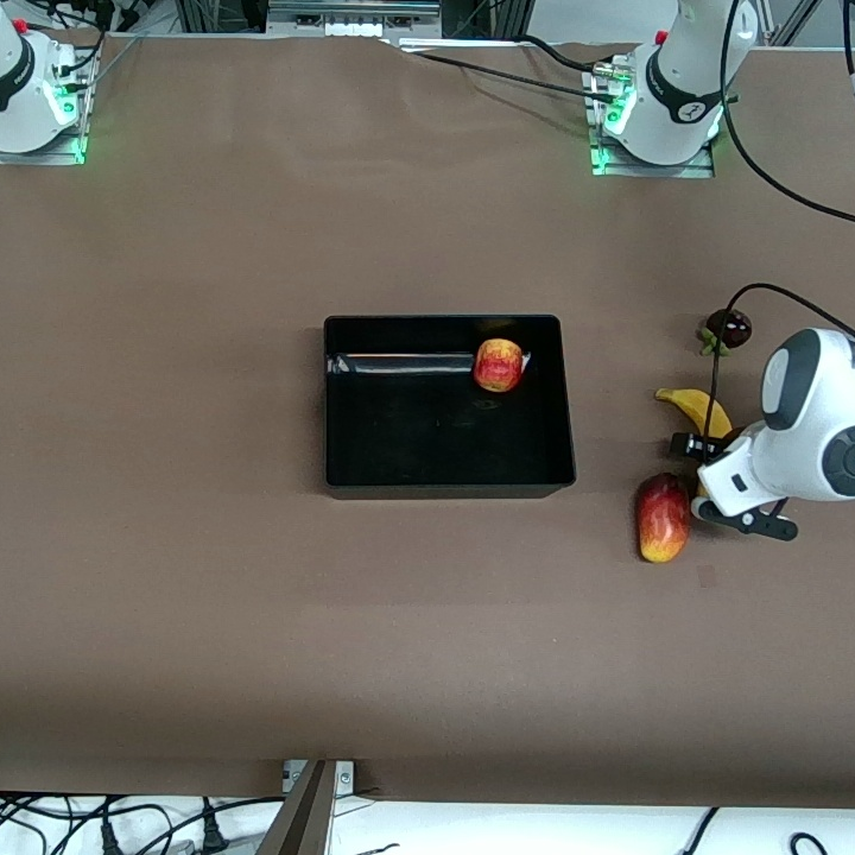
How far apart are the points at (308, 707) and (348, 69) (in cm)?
101.4
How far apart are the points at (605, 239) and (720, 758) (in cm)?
75.2
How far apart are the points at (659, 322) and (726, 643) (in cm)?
46.6
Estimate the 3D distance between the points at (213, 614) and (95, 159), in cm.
75.8
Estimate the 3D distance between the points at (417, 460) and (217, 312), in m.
0.375
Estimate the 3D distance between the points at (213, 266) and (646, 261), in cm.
67.1
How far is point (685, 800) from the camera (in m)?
0.960
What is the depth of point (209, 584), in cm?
104.2
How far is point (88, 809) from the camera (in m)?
0.956
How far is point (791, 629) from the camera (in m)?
1.023
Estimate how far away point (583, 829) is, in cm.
95.2
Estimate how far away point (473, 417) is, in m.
1.115
